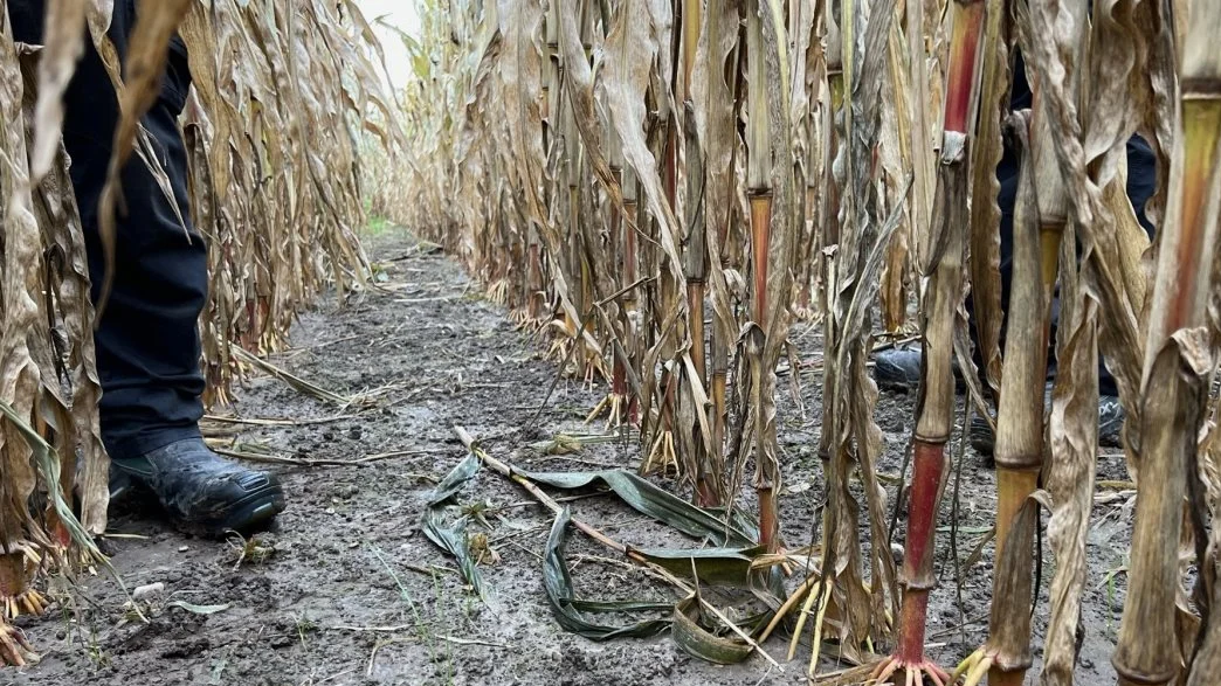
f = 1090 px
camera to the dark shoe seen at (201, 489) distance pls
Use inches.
61.0 in

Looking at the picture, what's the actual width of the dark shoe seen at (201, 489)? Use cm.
12.2 cm

